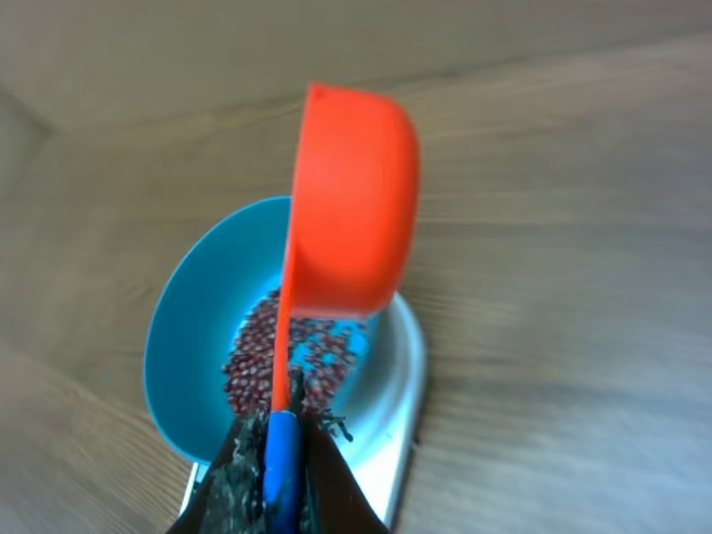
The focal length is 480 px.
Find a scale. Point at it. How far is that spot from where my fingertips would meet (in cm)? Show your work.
Where the fingertips would meet: pixel (293, 441), depth: about 9.5 cm
Scale: pixel (378, 408), depth: about 28.4 cm
Ahead = object depth - fingertip depth = 28.4 - 9.5 = 18.9 cm
Right of the fingertips: about 5.0 cm
Down from the fingertips: about 5.0 cm
Total distance = sqrt(ahead^2 + right^2 + down^2) = sqrt(18.9^2 + 5.0^2 + 5.0^2) = 20.2 cm
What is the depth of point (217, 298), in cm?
35.8
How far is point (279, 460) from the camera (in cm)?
7.2
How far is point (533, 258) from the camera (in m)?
0.315
